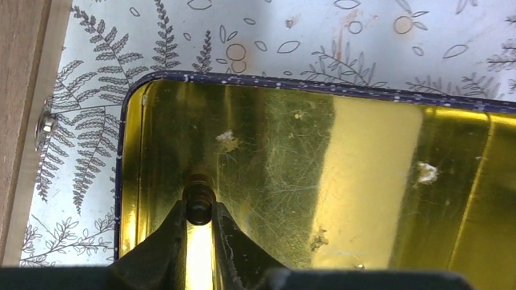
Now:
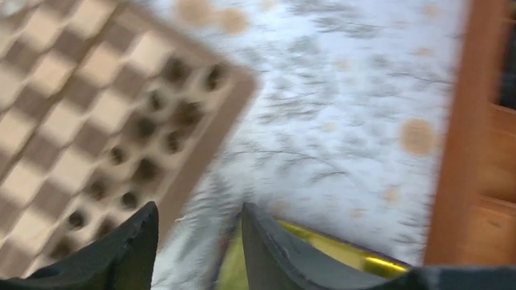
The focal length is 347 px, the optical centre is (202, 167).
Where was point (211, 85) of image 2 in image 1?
out of view
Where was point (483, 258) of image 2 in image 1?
out of view
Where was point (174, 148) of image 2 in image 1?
out of view
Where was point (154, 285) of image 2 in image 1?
[51, 250]
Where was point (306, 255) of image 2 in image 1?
on the gripper
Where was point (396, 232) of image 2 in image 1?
[497, 45]
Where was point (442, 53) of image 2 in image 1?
out of view
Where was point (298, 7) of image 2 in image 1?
out of view
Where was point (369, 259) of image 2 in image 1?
[444, 113]
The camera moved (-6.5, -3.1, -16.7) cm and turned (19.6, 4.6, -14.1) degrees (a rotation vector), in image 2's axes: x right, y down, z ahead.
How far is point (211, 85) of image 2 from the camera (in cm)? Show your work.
Match in image 1: out of view, so can't triangulate
Estimated depth ≈ 31.3 cm
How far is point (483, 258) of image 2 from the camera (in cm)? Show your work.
Match in image 1: out of view, so can't triangulate
Estimated depth ≈ 34.6 cm
